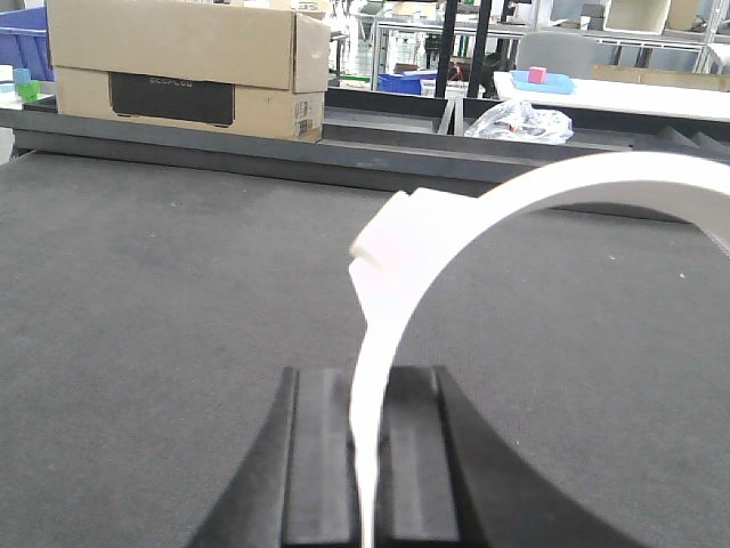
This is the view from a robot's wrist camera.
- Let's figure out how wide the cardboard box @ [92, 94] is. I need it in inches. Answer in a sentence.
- The width across the cardboard box @ [92, 94] works out to 3.3 in.
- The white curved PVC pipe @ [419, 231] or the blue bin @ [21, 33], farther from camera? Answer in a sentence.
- Of the white curved PVC pipe @ [419, 231] and the blue bin @ [21, 33], the camera is farther from the blue bin.
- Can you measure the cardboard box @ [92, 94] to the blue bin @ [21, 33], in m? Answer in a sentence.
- The blue bin @ [21, 33] lies at a distance from the cardboard box @ [92, 94] of about 0.824 m.
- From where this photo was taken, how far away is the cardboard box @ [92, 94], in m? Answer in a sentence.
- The cardboard box @ [92, 94] appears at a camera distance of 1.083 m.
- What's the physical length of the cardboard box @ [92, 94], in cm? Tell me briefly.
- At its longest, the cardboard box @ [92, 94] measures roughly 50.4 cm.
